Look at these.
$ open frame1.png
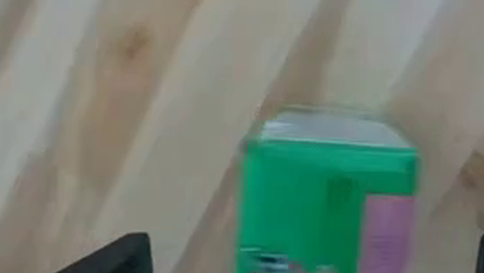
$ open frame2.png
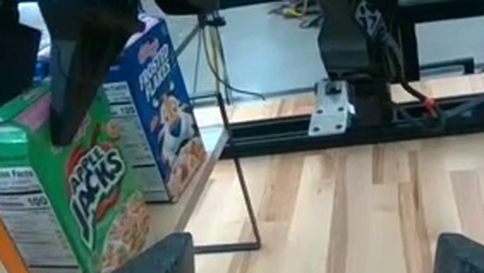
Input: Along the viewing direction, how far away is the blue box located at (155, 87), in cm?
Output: Around 40.2 cm.
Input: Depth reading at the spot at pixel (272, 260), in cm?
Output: The spot at pixel (272, 260) sits about 56.1 cm away.
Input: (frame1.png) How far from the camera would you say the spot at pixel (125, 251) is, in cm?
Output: The camera is 9.6 cm from the spot at pixel (125, 251).
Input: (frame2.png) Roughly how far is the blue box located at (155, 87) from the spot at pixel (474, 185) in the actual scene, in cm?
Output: My estimate is 37.7 cm.
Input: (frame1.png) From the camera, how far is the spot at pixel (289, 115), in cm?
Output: Maybe 23.9 cm.
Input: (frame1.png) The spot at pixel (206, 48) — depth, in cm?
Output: It's about 25.2 cm away.
